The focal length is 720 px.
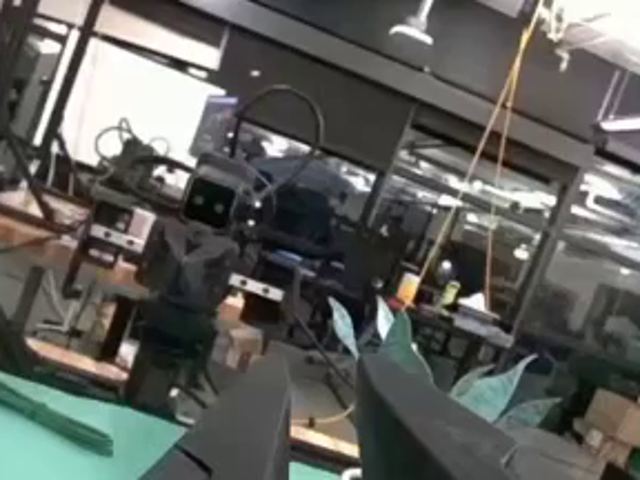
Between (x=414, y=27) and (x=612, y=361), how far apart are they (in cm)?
254.2

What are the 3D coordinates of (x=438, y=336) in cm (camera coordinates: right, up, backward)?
(67.5, -56.0, -419.6)

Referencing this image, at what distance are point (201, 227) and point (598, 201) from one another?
459.9 cm

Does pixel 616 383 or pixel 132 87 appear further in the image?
pixel 616 383

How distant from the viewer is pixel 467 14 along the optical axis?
174.99 inches

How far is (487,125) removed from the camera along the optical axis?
14.930 ft

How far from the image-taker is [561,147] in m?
4.693

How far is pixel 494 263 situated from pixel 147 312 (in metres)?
4.097

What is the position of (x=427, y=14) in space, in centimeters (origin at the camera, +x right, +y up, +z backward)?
(62.8, 133.2, -439.8)

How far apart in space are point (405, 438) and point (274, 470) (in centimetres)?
1.5

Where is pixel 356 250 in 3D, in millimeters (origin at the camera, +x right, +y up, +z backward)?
(189, -57, -3916)

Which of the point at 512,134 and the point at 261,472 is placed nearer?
the point at 261,472

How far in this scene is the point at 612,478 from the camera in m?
3.409

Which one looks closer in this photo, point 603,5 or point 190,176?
point 190,176

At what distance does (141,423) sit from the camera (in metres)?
0.726

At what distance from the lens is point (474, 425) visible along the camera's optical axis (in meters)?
0.080

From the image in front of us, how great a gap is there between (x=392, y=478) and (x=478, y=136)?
4608mm

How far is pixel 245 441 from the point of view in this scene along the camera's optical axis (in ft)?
0.246

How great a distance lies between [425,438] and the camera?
7.6cm

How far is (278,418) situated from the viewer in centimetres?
8.3

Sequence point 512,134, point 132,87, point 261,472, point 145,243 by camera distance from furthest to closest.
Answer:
point 512,134 → point 132,87 → point 145,243 → point 261,472

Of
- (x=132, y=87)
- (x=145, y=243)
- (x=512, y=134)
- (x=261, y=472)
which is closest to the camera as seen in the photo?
(x=261, y=472)

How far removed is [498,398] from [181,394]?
1.102 ft
